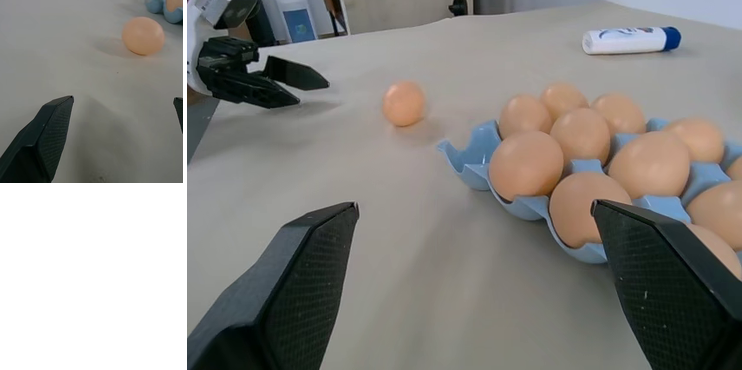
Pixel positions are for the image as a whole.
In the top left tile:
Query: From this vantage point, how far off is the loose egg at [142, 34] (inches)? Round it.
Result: 7 inches, roughly.
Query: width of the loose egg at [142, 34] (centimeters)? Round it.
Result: Around 5 centimeters, I'd say.
